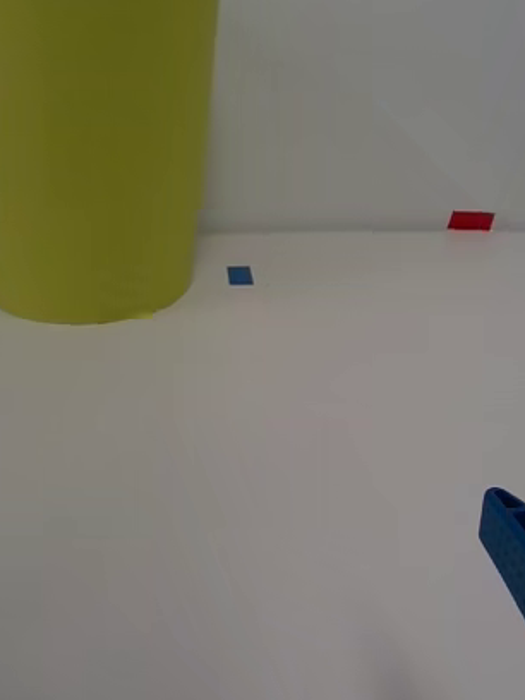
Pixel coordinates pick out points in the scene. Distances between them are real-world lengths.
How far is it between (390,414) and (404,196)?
0.33 m

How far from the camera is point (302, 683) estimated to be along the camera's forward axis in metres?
0.23

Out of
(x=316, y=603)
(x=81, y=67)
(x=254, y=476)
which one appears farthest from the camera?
(x=81, y=67)

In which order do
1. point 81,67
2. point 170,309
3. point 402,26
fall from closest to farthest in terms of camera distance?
point 81,67, point 170,309, point 402,26

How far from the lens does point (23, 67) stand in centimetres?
36.1

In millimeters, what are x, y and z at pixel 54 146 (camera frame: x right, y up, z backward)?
(-124, 121, -389)

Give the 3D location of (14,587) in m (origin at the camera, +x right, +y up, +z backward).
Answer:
(-0.096, -0.092, -0.260)

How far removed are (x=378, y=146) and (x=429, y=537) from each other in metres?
0.42

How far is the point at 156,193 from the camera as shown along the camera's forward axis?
43.5cm

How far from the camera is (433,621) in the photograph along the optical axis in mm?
260

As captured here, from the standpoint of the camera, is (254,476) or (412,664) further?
(254,476)

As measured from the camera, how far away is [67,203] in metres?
0.41

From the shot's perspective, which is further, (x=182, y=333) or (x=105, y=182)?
(x=182, y=333)

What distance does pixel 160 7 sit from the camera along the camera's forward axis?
37.1cm

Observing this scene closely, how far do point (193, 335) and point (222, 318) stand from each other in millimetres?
34

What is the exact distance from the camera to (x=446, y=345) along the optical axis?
0.46 m

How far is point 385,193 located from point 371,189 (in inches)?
0.57

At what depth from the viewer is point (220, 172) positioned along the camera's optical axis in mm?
610

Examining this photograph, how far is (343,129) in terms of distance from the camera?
60.7cm

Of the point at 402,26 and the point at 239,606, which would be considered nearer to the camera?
the point at 239,606

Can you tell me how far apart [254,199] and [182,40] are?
0.796ft

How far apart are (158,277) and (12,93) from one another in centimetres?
15.4

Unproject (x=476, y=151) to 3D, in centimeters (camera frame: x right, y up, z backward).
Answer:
(20.2, 18.8, -63.7)
